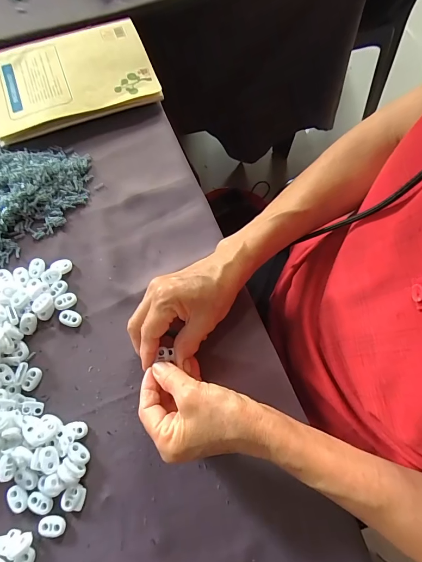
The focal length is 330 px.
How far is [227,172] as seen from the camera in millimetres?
1063

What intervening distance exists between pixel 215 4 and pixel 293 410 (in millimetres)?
562

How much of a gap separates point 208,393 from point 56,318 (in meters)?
0.185

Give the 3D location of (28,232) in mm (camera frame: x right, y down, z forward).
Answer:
(-206, -54, 371)

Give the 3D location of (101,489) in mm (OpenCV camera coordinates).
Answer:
(-99, 188, 289)

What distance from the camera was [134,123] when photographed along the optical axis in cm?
42.5

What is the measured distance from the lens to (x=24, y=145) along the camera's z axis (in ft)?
1.332

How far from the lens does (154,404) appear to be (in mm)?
274

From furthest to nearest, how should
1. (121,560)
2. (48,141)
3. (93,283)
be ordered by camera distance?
(48,141) > (93,283) > (121,560)

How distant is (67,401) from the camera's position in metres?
0.312

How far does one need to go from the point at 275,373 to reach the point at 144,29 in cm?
48.6

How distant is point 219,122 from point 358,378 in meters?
0.614

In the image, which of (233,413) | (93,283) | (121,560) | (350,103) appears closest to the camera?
(233,413)

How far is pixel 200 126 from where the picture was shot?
73.1cm

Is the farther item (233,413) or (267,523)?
(267,523)

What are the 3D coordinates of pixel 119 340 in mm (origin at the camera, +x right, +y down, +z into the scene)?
(-94, 62, 334)

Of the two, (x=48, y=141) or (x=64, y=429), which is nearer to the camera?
(x=64, y=429)

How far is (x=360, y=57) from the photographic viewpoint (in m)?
0.847

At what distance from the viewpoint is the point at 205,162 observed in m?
1.037

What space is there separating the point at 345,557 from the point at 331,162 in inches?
14.05

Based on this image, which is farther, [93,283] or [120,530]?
[93,283]

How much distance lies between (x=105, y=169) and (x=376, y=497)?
416 mm

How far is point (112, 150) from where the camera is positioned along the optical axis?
414 mm
